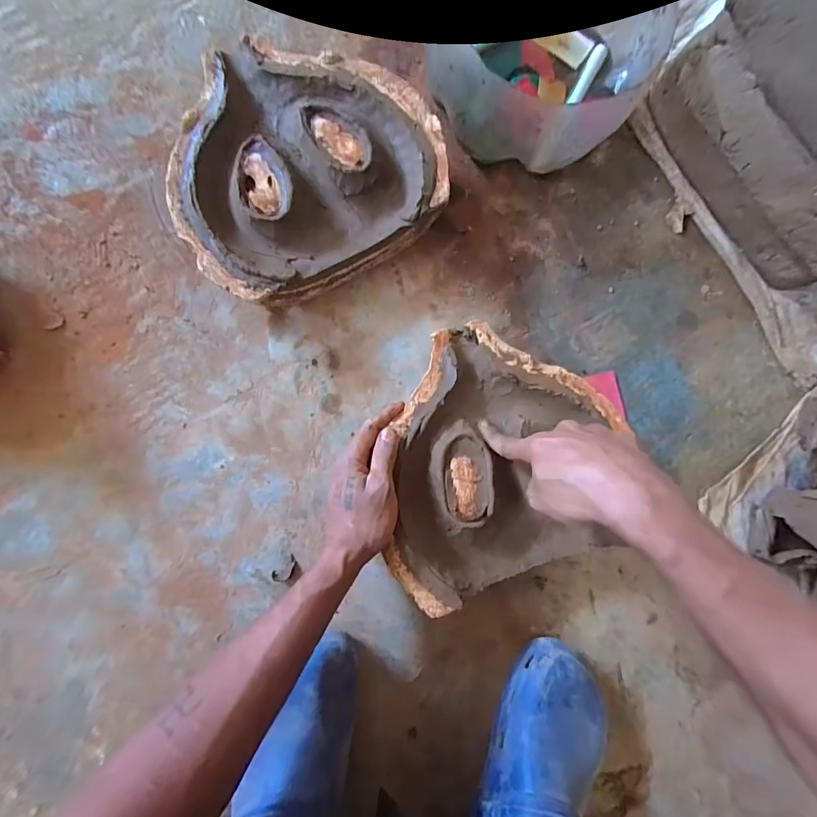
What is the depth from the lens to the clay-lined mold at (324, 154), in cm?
45.8
